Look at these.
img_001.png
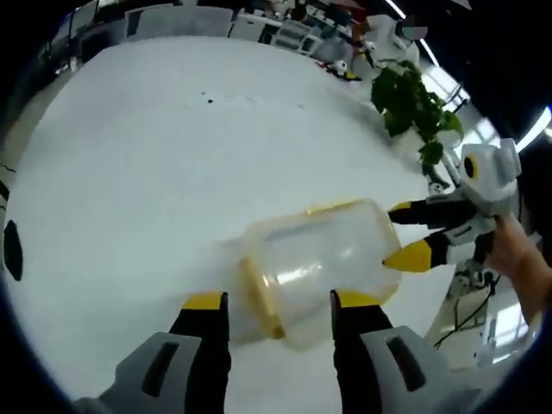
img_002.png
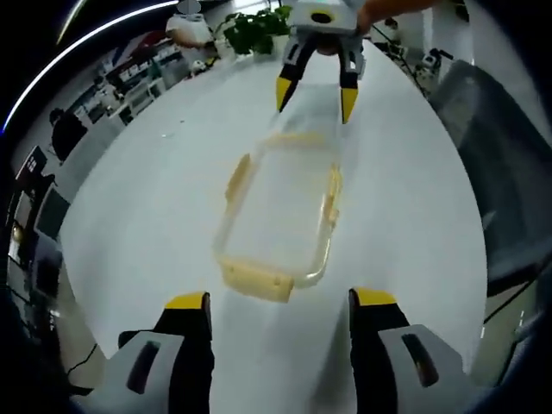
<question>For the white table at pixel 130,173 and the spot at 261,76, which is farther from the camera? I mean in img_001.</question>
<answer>spot at 261,76</answer>
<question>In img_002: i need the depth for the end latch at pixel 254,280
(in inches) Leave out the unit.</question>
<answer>6</answer>
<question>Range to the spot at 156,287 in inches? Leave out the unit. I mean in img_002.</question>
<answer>6</answer>
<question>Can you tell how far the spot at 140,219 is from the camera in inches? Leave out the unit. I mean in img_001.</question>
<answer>6</answer>
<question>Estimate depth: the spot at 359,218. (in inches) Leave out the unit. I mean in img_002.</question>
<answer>7</answer>
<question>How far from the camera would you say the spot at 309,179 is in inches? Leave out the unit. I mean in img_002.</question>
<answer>8</answer>
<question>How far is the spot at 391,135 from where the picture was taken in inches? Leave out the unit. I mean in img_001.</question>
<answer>19</answer>
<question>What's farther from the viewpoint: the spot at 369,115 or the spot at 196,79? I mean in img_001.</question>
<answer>spot at 369,115</answer>
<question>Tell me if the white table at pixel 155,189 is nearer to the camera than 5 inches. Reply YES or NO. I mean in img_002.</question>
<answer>NO</answer>
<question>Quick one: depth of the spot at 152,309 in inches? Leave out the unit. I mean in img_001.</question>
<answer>5</answer>
